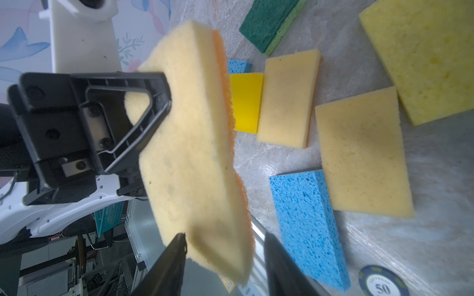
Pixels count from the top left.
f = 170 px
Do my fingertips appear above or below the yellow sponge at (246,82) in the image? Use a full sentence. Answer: The fingertips appear below the yellow sponge at (246,82) in the image.
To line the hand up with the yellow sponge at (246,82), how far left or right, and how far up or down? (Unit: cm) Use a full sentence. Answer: The in-plane displacement between the gripper axis and the yellow sponge at (246,82) amounts to 3.7 cm right and 5.6 cm up.
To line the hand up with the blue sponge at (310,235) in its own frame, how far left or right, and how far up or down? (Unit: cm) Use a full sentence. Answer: Aligning the claw with the blue sponge at (310,235) in the tool frame takes 10.6 cm right and 9.2 cm down.
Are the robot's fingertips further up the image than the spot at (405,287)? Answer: Yes.
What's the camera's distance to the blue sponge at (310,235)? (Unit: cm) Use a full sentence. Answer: Relative to the camera, the blue sponge at (310,235) sits at a depth of 20.1 cm.
